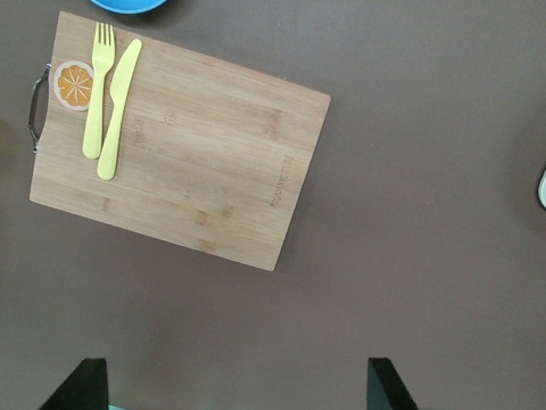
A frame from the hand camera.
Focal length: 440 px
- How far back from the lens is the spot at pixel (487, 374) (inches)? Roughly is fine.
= 25
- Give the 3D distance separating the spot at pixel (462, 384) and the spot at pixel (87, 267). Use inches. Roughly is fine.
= 22
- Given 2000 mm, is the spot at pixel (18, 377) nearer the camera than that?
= Yes
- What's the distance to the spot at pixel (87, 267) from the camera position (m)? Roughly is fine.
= 0.60
